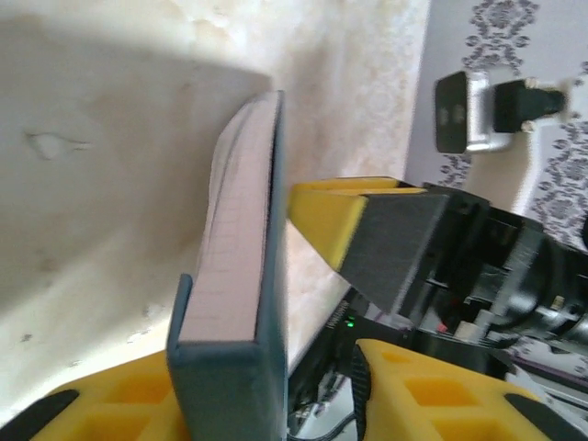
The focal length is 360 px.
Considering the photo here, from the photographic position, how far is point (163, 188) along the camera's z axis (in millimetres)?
133

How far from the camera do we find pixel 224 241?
0.07 meters

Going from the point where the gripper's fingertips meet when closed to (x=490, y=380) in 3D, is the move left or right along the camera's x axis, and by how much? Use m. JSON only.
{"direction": "right", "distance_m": 0.038}

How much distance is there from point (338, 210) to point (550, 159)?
0.47 meters

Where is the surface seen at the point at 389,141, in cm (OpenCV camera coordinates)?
(11.0, -8.9, 39.1)

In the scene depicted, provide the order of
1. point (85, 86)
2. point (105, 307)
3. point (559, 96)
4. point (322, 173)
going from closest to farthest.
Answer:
point (85, 86)
point (105, 307)
point (559, 96)
point (322, 173)

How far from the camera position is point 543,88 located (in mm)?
167

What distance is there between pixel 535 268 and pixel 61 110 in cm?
20.3

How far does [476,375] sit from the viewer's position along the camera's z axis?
71 mm

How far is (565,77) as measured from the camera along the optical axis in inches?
17.26

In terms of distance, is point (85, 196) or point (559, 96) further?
point (559, 96)

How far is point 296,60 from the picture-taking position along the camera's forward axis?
19.0 centimetres

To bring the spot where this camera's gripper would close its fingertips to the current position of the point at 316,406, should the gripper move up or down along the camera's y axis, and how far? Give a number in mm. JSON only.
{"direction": "down", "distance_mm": 157}

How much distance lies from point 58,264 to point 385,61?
0.30m

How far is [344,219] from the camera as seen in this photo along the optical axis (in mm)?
156

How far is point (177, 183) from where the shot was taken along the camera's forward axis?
0.454 feet

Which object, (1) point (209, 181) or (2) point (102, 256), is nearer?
(2) point (102, 256)

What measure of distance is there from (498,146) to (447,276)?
73mm

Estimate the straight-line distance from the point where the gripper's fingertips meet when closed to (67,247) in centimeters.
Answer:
7.2

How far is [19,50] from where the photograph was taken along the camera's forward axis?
0.276 ft

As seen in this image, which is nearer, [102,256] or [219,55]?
[102,256]

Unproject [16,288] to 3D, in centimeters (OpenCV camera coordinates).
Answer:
(-7.3, 1.8, 9.6)

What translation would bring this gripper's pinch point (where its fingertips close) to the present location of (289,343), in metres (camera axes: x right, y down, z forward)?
(0.001, 0.058, 0.186)

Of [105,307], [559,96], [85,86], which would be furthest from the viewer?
[559,96]

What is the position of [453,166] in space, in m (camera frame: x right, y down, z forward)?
(0.253, -0.087, 0.550)

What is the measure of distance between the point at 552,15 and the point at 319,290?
0.43m

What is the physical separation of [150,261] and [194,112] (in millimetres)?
59
